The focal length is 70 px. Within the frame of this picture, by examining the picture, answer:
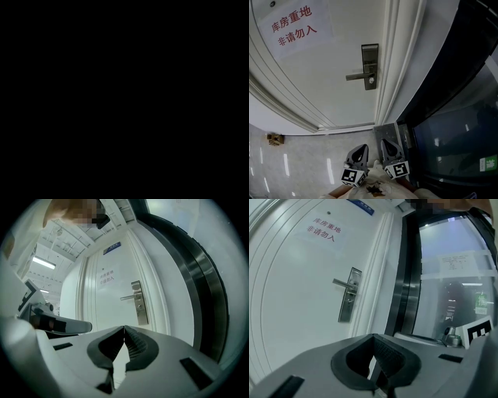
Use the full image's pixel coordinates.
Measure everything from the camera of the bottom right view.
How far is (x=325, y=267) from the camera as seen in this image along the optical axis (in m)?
0.33

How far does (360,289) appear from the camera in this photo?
0.45 metres

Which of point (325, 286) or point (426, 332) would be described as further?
point (426, 332)

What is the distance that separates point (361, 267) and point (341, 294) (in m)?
0.21

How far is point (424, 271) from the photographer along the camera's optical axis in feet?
1.83

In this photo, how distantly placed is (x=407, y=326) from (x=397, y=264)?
550mm

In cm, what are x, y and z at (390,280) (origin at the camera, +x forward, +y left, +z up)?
(58.3, -13.5, 15.1)

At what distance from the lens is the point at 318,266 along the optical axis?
0.31 meters

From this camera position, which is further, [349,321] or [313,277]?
[349,321]

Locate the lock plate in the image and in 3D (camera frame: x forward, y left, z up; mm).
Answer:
(350, 295), at (416, 130, 14)

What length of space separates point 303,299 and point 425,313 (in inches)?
30.35

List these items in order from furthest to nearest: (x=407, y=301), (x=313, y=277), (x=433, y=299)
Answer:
1. (x=407, y=301)
2. (x=433, y=299)
3. (x=313, y=277)

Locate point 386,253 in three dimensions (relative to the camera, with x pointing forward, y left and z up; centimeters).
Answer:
(51.9, -10.4, 35.0)

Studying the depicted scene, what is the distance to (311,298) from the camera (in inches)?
11.61

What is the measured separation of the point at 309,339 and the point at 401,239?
1.17 metres

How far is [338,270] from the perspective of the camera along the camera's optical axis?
14.66 inches

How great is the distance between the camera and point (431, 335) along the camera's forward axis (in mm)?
428

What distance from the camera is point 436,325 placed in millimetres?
425
